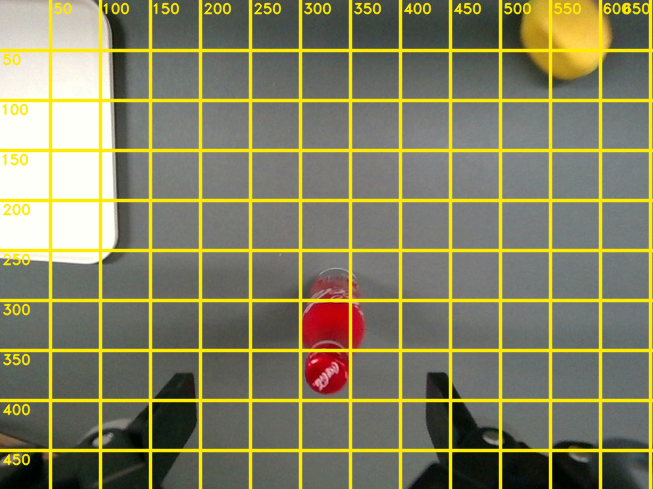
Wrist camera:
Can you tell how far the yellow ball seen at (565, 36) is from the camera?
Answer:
0.332 m.
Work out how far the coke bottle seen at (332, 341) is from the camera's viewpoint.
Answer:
0.261 m.
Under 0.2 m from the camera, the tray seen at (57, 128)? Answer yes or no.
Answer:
No.
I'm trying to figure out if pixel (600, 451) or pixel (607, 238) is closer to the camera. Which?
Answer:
Pixel (600, 451).
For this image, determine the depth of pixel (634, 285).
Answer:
0.410 m.
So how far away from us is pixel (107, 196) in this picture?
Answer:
0.410 m.
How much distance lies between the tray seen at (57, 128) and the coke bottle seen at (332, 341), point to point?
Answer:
0.366 m.
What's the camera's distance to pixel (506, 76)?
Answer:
0.381 m.
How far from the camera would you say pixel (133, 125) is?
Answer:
0.399 m.
